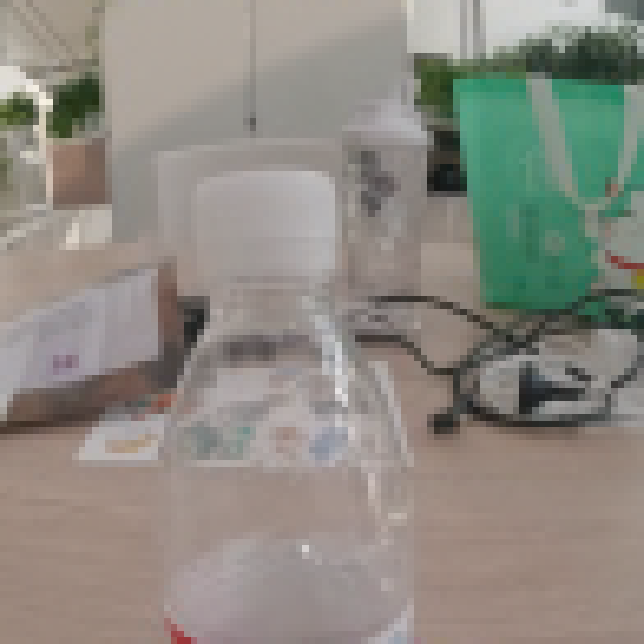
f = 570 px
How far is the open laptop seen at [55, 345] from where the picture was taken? Close to 0.461 meters.
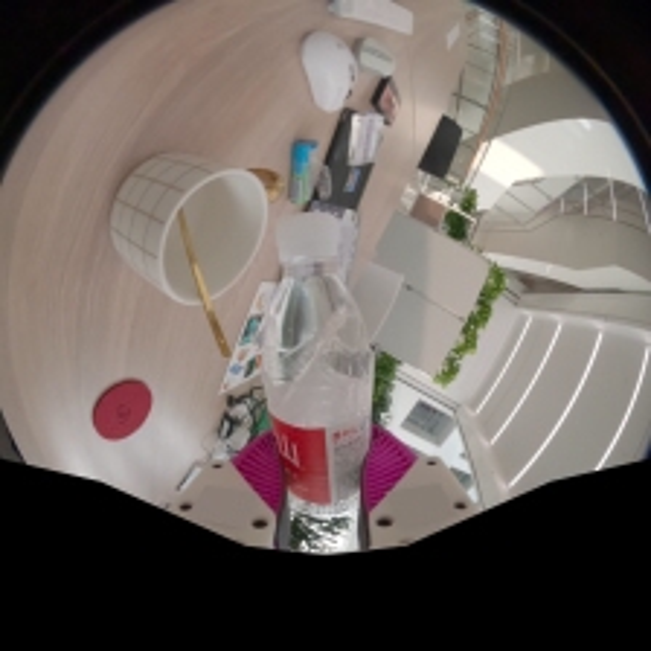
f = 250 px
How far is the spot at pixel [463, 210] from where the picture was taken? Close to 2.636 meters.
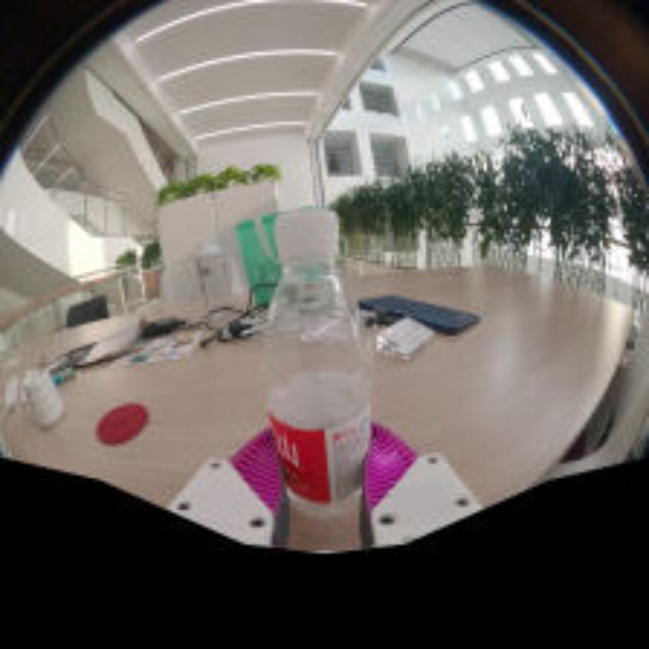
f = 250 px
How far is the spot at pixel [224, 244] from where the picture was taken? Close to 2.739 meters.
